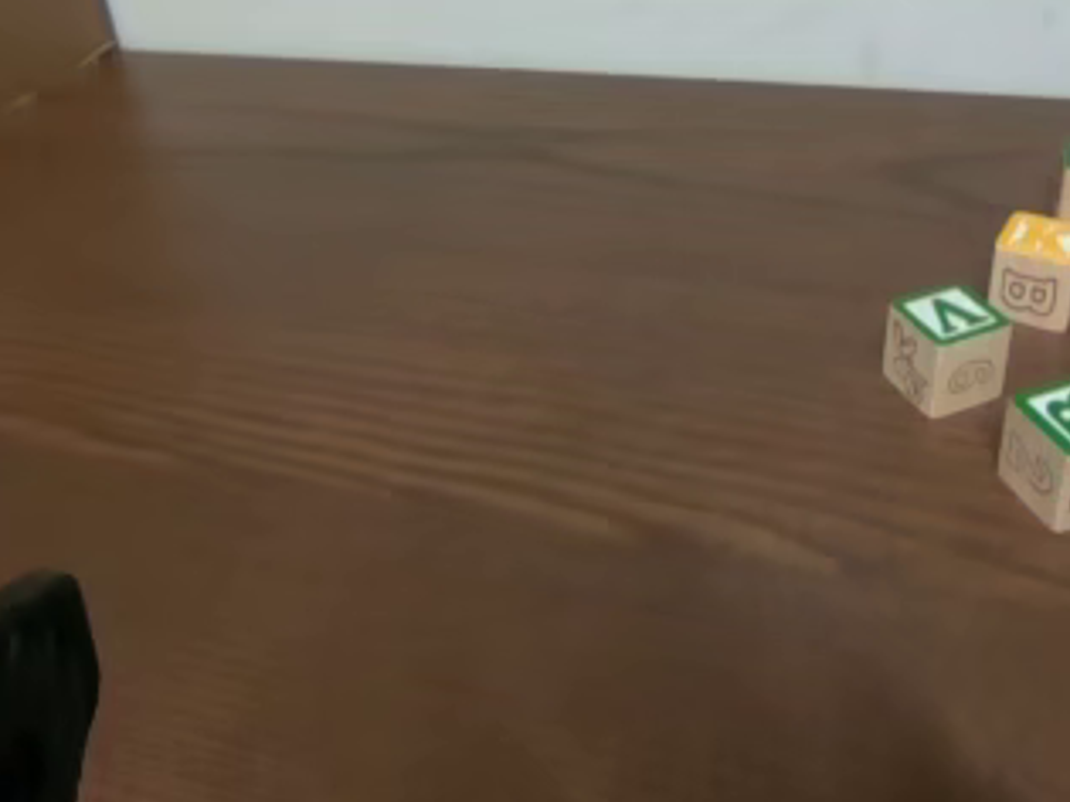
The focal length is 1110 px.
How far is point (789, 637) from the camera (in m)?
0.297
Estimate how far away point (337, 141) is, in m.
0.590
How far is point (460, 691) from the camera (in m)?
0.288
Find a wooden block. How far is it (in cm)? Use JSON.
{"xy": [942, 324], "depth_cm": 36.5}
